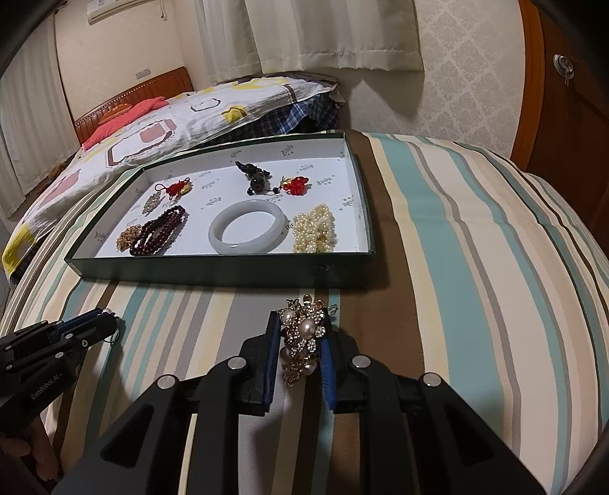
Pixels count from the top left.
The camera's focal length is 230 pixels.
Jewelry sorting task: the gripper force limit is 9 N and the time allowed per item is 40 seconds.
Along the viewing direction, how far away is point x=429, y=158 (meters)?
About 0.265 metres

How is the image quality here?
Fairly clear, with soft indoor light and wide-angle distortion

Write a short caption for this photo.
A gripper holds a pearly ornament in front of a box of jewelry in a bedroom.

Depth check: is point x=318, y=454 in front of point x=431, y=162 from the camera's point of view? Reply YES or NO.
YES

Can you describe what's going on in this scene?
A black gripper is holding a sparkly ornament with pearl-like beads above a striped cloth. Behind it is a shallow, dark-edged box with a white inside, holding a pale bangle, a dark beaded bracelet and other small pieces of jewelry. A bed with a colorful patterned cover, pale curtains and a brown door are in the background.

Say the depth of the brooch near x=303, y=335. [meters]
About 0.105 metres

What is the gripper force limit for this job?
The gripper force limit is 9 N.

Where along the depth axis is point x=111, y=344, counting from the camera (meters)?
About 0.140 metres

